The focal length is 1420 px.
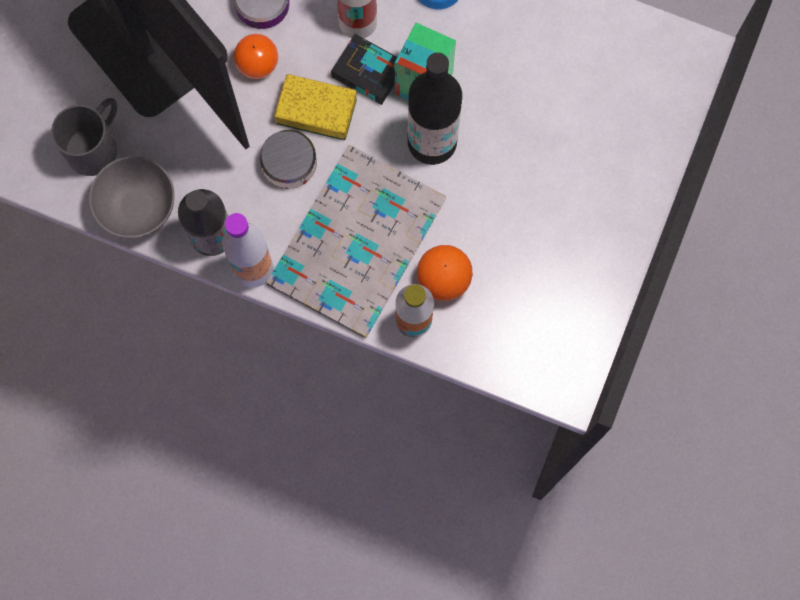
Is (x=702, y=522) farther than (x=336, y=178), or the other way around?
(x=702, y=522)

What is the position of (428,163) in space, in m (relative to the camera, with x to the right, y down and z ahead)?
(0.043, -0.207, 2.161)

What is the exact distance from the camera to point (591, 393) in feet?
6.833

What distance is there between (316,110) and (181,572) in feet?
3.658

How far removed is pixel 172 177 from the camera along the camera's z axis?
85.06 inches

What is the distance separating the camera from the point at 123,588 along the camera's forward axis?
2.821 metres

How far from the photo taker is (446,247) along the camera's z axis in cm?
206.9

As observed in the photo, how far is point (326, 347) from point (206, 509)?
408 mm

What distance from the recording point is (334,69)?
2173 mm

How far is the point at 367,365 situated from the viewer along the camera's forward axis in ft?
9.608

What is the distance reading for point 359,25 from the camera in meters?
2.165

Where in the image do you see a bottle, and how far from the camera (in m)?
[246, 251], 1.963 m

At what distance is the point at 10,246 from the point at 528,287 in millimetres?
1334

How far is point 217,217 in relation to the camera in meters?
2.012

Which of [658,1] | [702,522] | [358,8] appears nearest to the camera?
[358,8]

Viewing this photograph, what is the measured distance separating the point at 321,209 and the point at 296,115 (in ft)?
0.487

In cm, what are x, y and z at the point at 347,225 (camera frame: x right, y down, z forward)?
(-7.9, -11.1, 212.8)
